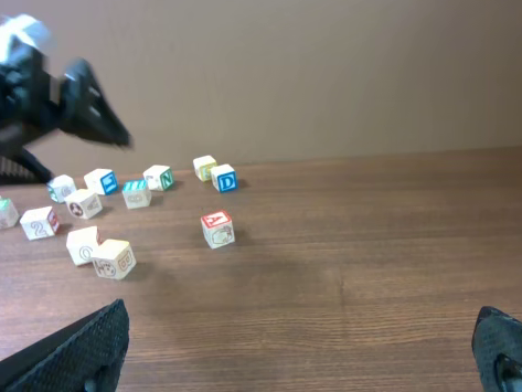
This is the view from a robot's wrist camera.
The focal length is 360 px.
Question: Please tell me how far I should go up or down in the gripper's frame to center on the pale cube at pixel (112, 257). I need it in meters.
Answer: The TCP, moving up or down in the gripper frame to center on the pale cube at pixel (112, 257), needs to go 0.146 m down.

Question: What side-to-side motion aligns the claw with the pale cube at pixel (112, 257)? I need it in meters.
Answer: My estimate is 0.200 m left.

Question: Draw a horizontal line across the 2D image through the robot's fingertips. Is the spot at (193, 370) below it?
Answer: Yes.

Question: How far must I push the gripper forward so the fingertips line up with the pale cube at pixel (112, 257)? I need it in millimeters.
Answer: The pale cube at pixel (112, 257) is 237 mm ahead.

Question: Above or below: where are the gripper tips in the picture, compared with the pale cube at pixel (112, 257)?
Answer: The gripper tips appear below the pale cube at pixel (112, 257) in the picture.

